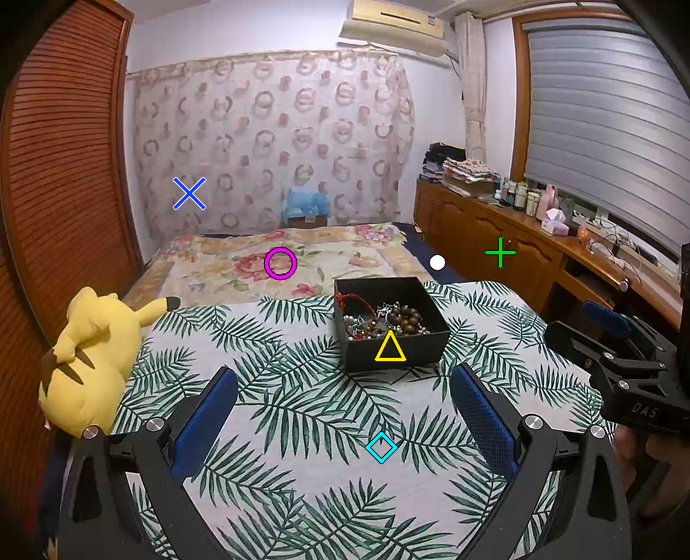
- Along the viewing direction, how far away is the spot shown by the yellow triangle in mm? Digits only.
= 291
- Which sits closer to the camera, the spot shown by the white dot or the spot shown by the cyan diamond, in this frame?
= spot shown by the cyan diamond
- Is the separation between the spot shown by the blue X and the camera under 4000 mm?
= Yep
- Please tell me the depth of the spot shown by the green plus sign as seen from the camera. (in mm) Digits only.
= 1361
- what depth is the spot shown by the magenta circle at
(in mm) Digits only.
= 1171
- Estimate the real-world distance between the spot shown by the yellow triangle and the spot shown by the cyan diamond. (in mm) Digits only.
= 114
